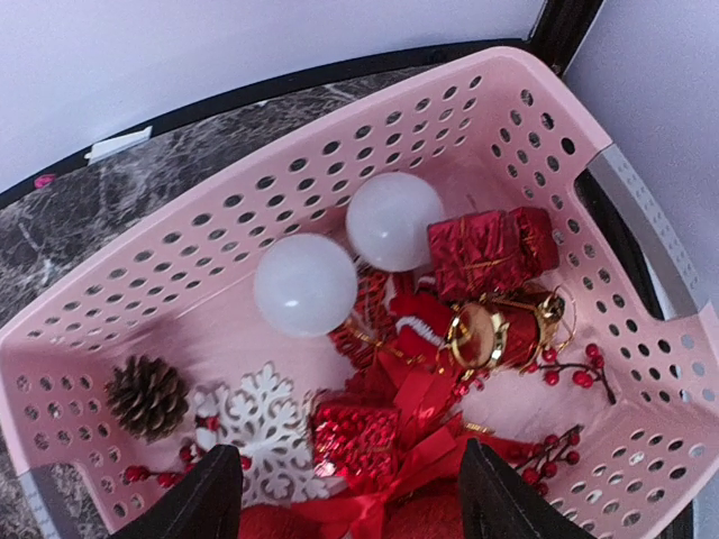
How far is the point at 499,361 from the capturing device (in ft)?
0.513

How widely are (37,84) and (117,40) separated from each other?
73mm

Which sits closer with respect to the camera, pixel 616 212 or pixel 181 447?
pixel 616 212

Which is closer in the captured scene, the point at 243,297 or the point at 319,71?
the point at 243,297

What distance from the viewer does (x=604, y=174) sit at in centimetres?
13.8

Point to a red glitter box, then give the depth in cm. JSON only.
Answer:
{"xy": [353, 438], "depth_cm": 14.7}

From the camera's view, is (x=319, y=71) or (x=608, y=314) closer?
(x=608, y=314)

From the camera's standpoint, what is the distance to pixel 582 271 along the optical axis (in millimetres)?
176

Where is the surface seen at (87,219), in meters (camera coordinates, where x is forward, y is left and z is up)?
(0.233, 0.190, 0.037)

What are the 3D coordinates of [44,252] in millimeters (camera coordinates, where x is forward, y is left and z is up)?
(230, 233, 14)

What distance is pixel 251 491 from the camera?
0.569ft

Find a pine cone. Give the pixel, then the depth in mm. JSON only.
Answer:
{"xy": [146, 395], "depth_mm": 162}

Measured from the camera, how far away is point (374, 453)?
148 mm

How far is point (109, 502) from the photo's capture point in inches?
5.50

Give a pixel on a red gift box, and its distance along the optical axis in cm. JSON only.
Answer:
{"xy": [491, 249], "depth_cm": 14.7}

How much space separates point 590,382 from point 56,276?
1.143 feet

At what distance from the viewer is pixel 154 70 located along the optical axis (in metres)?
0.226

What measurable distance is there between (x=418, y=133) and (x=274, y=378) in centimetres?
14.2

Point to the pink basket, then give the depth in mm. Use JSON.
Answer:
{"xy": [225, 203], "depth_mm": 150}

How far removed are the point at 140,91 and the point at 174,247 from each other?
170mm

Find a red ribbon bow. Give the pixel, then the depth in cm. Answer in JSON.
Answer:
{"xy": [421, 477], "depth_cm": 16.3}

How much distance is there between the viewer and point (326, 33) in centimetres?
24.1

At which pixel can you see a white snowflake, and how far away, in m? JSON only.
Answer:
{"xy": [262, 432], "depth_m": 0.182}
